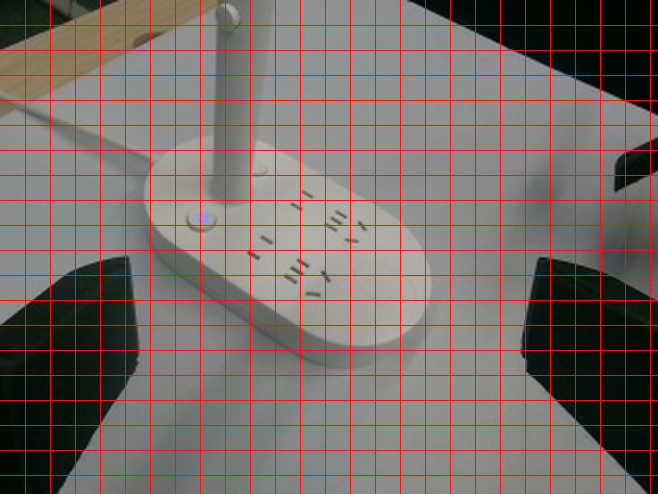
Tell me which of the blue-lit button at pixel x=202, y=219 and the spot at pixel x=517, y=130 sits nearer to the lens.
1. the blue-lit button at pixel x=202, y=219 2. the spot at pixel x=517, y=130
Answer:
1
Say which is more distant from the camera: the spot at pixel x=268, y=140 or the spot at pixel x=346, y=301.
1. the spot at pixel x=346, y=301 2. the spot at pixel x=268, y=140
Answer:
2
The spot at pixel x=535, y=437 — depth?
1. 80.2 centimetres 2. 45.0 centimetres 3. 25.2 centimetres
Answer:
3
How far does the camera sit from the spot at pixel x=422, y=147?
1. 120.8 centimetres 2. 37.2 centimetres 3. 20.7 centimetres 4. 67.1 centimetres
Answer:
2
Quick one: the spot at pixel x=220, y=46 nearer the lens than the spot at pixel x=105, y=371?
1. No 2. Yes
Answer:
1
